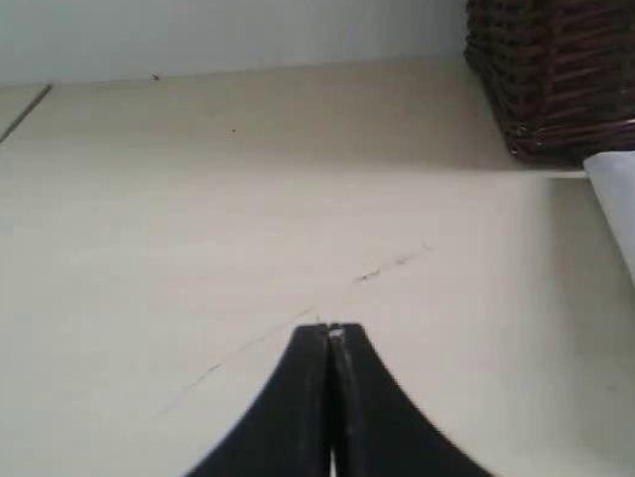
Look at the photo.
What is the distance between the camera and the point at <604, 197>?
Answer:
About 41.0 cm.
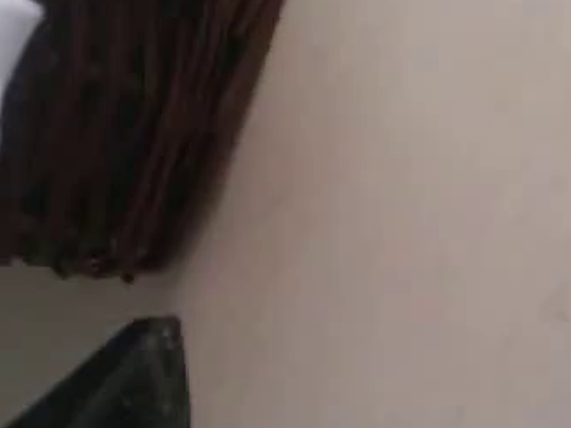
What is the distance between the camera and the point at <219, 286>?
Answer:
About 30.3 cm.
